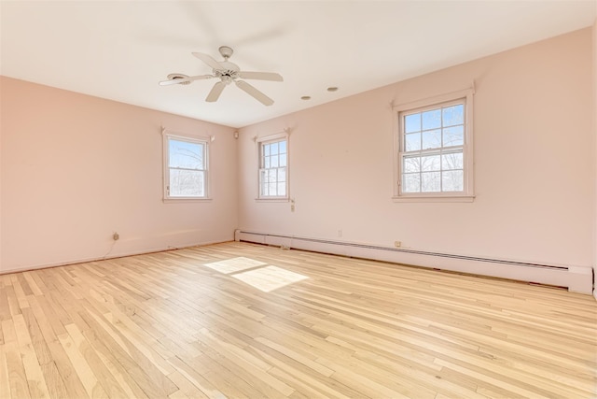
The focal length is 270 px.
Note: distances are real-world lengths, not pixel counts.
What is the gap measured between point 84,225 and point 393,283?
16.0ft

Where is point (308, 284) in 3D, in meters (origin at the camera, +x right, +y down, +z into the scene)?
(0.12, 1.00, 3.23)

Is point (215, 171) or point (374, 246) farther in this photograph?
point (215, 171)

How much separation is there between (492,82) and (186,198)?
219 inches

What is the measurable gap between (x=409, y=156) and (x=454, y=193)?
0.86 metres

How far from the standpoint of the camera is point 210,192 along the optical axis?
628 cm

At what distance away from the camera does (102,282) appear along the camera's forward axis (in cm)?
338

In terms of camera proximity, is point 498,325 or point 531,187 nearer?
point 498,325

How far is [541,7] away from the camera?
8.38 feet

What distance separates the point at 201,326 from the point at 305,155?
3.87m

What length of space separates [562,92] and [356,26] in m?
2.39

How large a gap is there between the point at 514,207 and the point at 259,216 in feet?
15.3

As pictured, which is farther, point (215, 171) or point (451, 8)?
point (215, 171)

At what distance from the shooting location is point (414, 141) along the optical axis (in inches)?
162

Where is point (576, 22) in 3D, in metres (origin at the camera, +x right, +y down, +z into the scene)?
(2.85, -1.81, 2.81)

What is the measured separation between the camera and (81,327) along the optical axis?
7.12ft

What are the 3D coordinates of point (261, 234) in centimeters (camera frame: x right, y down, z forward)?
(-84, 79, 623)

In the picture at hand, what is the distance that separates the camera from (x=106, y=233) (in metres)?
4.77

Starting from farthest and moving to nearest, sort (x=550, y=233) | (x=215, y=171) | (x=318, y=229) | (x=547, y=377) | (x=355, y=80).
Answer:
(x=215, y=171)
(x=318, y=229)
(x=355, y=80)
(x=550, y=233)
(x=547, y=377)

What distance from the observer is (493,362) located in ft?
5.49

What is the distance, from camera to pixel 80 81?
13.2 feet

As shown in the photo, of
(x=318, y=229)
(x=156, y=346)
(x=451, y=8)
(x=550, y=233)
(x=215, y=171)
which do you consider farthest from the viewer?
(x=215, y=171)

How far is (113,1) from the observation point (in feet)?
7.90
